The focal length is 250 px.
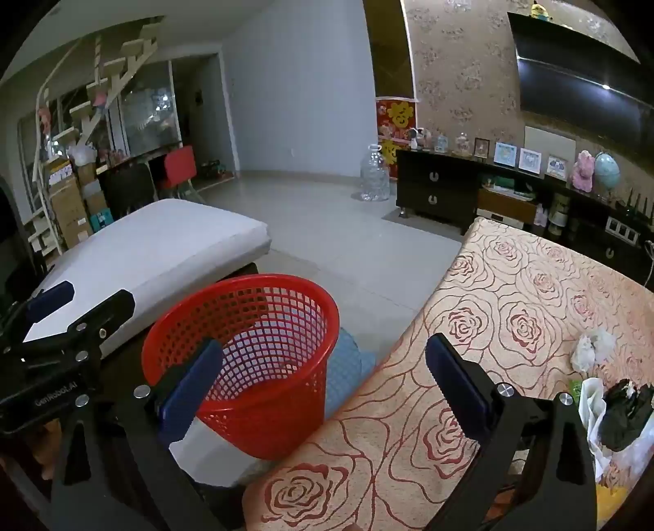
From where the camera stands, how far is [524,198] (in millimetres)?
984

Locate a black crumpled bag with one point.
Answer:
(626,413)

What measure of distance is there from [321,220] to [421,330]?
142.3cm

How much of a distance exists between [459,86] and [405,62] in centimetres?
43.3

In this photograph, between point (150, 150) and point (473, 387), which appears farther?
point (150, 150)

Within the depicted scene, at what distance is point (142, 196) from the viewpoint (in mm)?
1775

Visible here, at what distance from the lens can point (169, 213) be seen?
72.0 cm

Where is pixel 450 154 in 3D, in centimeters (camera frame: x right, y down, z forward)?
(69.6, -64.0, 117.4)

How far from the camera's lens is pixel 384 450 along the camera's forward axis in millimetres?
176

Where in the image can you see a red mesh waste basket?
(254,360)

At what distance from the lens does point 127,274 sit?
424mm

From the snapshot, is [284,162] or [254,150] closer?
[284,162]

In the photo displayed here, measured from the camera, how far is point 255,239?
1.886ft

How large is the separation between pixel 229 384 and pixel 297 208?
5.482 ft

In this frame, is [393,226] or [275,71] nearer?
[393,226]

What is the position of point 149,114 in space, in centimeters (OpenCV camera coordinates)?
(-228.7, -201.7, 221.7)

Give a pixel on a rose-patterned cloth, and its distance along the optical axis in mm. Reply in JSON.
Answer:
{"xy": [511, 327], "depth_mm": 266}

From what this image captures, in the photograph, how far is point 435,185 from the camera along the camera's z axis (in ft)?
4.18

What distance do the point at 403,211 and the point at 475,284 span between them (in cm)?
127.9

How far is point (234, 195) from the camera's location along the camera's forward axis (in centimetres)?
252.5

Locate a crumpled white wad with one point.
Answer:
[584,356]
